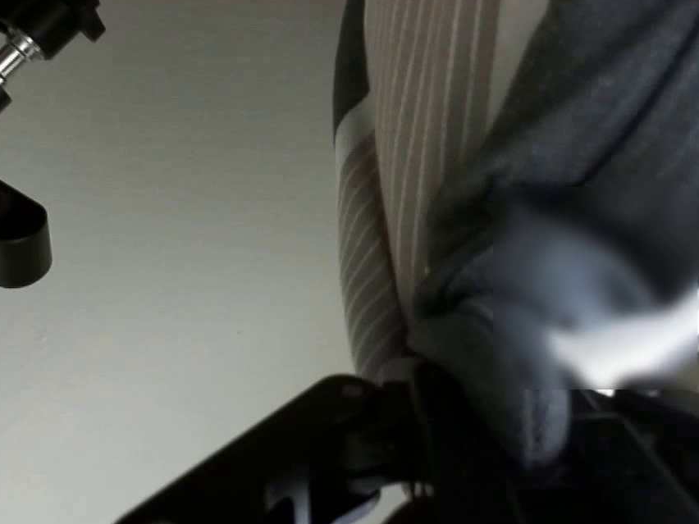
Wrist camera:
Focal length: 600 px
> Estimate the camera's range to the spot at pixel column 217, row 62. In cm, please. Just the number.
75.9
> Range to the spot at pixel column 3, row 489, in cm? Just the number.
78.1
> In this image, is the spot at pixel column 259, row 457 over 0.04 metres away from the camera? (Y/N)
Y
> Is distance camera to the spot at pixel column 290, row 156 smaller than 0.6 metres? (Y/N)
N
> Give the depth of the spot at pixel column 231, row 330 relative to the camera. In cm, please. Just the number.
81.7
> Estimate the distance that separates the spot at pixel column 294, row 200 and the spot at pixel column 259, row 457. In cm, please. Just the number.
72.4
